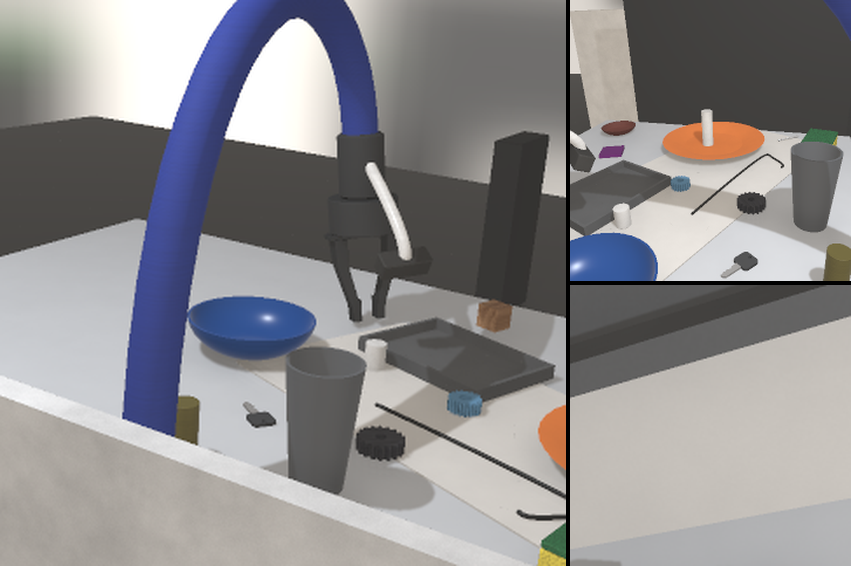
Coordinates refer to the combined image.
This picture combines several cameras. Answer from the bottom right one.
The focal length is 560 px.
how far away is the surface at [753, 403] from the surface at [585, 396]
(in inches)
Around 1.2 inches
Measure how far the surface at [847, 374] and the surface at [572, 408] are from each other. (in inches)
Around 2.0 inches
Estimate depth: the surface at [585, 396]. (in inches)
Around 4.2 inches
Quick one: depth of the surface at [753, 403], in inches?
Around 4.1 inches
Report the depth value at the surface at [847, 374]. (in inches)
Around 3.9 inches
Is the surface at [572, 408] in excess of 2 inches from the lens? Reply YES or NO.
YES
